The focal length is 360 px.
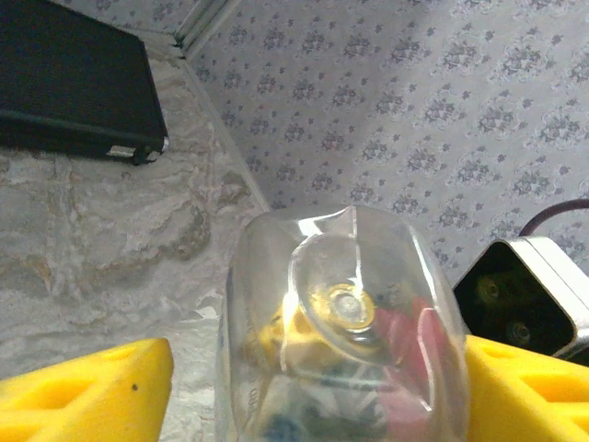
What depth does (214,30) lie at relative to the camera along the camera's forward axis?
0.761 metres

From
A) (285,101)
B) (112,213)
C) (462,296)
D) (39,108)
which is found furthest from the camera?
(285,101)

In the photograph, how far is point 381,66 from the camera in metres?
0.622

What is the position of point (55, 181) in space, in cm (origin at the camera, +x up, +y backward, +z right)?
(5.0, -44.9, -30.5)

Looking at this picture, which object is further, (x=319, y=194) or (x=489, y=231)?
(x=319, y=194)

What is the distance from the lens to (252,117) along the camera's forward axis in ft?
2.562

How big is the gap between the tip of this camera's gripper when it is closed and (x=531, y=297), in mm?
88

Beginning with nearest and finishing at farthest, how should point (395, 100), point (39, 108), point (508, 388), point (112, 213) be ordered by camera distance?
point (508, 388) → point (39, 108) → point (112, 213) → point (395, 100)

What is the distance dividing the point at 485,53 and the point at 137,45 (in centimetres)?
53.6

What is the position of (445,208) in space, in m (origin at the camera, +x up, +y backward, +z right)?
(0.023, -0.639, 0.261)

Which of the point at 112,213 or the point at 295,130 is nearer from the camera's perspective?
the point at 112,213

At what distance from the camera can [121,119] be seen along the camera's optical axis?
48.2 centimetres

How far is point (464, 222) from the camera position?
24.84 inches

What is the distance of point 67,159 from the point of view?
0.471 metres

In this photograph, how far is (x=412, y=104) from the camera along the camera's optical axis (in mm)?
616

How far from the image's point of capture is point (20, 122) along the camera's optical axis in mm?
391

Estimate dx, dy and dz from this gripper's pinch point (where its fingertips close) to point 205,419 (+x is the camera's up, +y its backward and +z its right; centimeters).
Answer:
(-22.3, -37.4, -12.3)

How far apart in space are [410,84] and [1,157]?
23.22 inches

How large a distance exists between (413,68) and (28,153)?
57.3 centimetres

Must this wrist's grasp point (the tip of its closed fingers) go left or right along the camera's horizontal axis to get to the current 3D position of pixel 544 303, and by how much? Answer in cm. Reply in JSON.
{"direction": "right", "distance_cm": 8.3}

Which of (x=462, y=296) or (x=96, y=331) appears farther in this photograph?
(x=96, y=331)

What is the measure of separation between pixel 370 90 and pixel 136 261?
47.8cm

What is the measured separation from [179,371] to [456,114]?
56.8cm

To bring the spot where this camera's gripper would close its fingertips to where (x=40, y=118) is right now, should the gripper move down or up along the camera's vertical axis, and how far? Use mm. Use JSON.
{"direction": "up", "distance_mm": 151}

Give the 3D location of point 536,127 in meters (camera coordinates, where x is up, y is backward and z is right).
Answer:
(0.142, -0.540, 0.358)

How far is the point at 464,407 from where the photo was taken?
79mm

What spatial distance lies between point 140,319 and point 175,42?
1.957 feet
